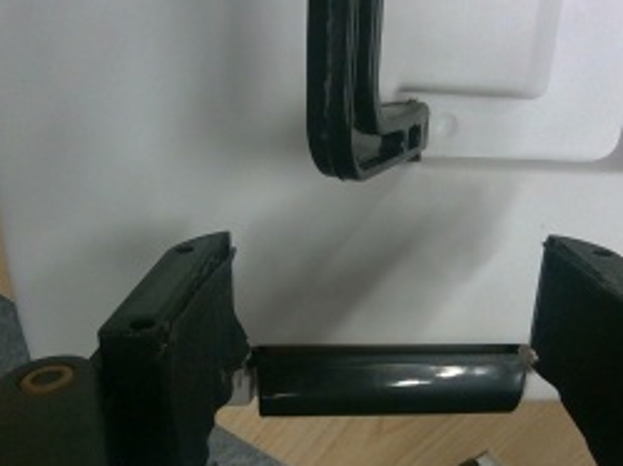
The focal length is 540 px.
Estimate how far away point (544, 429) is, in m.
0.177
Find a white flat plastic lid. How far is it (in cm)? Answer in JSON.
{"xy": [158, 118], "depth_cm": 11.1}
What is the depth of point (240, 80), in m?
0.111
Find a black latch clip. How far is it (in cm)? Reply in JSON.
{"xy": [387, 380], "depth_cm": 13.3}
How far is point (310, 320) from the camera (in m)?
0.130
